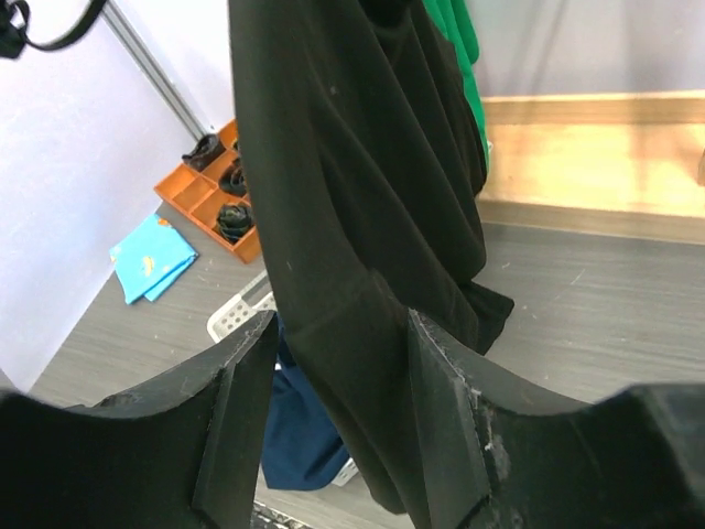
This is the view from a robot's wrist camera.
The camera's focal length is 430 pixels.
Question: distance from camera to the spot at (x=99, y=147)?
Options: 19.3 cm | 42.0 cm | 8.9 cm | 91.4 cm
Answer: 91.4 cm

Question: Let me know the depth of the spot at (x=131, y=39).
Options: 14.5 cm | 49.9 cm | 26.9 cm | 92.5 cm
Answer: 92.5 cm

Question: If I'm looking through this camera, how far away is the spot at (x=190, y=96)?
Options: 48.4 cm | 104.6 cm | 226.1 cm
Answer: 104.6 cm

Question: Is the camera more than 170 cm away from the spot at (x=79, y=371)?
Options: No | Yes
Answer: No

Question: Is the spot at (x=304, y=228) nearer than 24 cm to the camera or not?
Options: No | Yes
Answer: Yes

